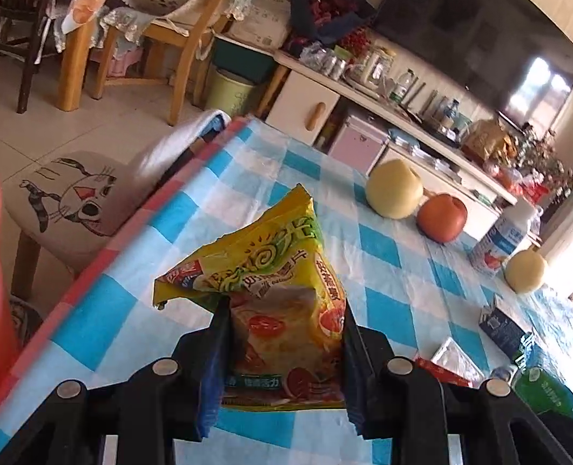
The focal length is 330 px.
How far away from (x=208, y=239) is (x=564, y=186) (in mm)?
2048

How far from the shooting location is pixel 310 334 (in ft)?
0.315

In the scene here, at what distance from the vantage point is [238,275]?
10.6 cm

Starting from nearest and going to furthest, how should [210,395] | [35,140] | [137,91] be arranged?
[210,395] < [35,140] < [137,91]

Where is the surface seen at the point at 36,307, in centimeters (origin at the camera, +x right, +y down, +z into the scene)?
(-50.6, 15.7, 51.9)

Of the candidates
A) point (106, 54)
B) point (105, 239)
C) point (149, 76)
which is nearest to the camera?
point (105, 239)

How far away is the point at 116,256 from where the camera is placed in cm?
19.2

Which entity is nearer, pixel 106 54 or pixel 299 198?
pixel 299 198

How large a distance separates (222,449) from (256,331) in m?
0.093

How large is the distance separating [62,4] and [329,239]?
4.051 feet

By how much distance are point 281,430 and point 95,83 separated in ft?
5.159

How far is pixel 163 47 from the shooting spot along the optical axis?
1565 millimetres

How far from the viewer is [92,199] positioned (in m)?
0.475

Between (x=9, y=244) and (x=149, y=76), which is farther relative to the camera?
(x=149, y=76)

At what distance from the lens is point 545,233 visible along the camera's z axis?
158.2 centimetres

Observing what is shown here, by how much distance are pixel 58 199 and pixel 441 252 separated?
1.952ft

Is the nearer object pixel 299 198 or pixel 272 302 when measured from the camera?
pixel 272 302

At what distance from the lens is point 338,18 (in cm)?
120.4

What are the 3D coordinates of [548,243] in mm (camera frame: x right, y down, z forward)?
(1565, 80, 1522)

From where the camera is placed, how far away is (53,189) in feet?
1.471

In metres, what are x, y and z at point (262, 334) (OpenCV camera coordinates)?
(-0.007, 0.031, 0.098)

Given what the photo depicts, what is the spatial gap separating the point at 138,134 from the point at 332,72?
33.77 inches

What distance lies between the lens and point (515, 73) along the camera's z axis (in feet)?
4.342
